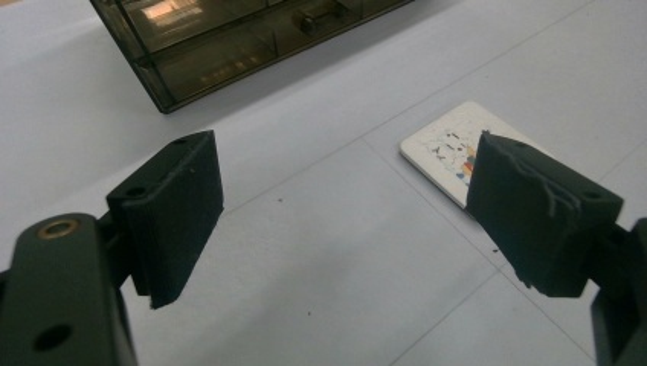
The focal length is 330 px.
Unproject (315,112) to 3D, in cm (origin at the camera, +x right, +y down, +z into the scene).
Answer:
(-0.5, -4.2, 19.4)

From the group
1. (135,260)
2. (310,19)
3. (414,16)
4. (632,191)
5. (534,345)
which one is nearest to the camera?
(135,260)

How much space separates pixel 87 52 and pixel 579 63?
33.5 centimetres

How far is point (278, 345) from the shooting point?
0.12 m

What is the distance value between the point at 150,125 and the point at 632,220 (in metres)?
0.25

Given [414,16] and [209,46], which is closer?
[209,46]

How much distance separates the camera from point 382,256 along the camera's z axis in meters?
0.14

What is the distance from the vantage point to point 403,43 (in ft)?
0.75

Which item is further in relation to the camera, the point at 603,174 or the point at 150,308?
the point at 603,174

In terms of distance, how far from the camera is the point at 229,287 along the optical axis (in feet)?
0.45

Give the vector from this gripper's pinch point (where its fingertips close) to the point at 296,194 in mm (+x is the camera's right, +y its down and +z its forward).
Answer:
(-18, 10, 55)

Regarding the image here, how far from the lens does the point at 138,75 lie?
173 mm

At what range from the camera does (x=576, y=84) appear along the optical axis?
197 mm

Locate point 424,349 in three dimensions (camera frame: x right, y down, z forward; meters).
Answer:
(0.038, 0.062, 0.122)

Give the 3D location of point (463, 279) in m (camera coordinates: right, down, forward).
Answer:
(0.058, 0.040, 0.136)

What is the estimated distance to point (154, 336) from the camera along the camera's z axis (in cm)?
12.8

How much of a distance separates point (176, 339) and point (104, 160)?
0.11m

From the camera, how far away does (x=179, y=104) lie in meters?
0.20

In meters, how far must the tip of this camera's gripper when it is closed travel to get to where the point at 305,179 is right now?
0.06

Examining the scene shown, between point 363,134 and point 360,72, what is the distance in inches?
2.13

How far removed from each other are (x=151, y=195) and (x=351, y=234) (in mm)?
96

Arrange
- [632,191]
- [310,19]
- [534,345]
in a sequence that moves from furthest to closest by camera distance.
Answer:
1. [310,19]
2. [632,191]
3. [534,345]

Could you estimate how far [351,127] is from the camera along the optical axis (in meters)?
0.19

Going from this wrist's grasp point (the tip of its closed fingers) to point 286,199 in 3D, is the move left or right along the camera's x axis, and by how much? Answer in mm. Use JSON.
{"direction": "left", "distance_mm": 23}

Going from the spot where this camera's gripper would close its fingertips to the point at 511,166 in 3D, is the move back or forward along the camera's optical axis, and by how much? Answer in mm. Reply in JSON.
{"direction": "back", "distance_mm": 24}

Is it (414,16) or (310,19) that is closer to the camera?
(310,19)

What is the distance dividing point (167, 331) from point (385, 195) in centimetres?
10.9
